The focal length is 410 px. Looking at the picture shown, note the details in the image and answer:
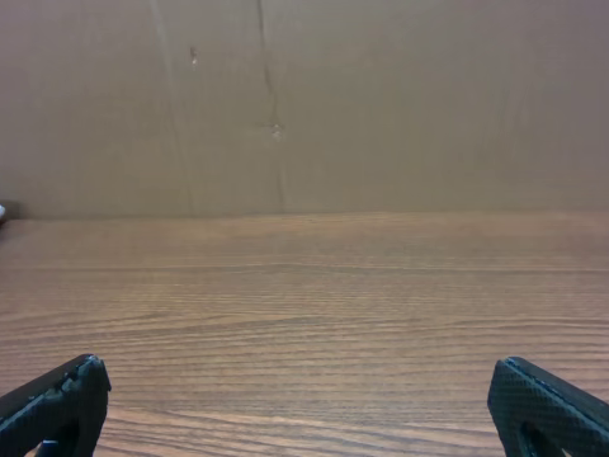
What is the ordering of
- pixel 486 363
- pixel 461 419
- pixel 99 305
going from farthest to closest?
pixel 99 305, pixel 486 363, pixel 461 419

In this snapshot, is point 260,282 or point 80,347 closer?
point 80,347

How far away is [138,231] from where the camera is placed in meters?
0.630

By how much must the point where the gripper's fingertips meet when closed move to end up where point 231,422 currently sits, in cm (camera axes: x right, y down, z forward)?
(-5.3, 11.0, 21.1)

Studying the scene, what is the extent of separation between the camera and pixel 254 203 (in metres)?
0.642

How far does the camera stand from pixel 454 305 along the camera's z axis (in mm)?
414

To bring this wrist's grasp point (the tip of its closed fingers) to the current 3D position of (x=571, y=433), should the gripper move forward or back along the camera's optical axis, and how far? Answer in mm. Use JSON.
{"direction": "back", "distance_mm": 26}

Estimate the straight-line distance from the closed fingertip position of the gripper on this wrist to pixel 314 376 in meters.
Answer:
0.263

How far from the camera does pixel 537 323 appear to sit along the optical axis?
0.382 m

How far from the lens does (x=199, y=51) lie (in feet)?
1.796

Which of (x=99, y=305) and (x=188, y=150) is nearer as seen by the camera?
(x=99, y=305)

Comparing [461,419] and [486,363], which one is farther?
[486,363]

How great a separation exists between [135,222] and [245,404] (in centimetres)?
43.5

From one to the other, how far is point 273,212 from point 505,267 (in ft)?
1.099

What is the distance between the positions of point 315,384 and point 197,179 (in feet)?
1.316

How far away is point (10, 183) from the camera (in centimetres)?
68.4

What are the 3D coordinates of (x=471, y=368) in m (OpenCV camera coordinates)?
(0.136, 0.115, 0.338)

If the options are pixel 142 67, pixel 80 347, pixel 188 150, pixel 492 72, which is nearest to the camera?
pixel 80 347

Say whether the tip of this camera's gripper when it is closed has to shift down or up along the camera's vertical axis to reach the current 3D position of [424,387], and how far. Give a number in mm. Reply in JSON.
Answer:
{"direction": "down", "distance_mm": 91}

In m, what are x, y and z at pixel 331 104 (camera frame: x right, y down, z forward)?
(0.037, -0.168, 0.559)

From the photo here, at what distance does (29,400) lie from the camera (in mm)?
69

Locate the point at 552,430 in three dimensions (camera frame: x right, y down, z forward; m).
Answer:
(0.045, 0.036, 0.074)

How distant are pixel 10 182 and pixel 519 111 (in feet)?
2.604

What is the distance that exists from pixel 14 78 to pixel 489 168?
2.294ft

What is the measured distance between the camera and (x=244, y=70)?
55.1 cm

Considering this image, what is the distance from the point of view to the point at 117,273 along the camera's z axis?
0.521m

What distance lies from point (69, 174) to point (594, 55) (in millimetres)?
761
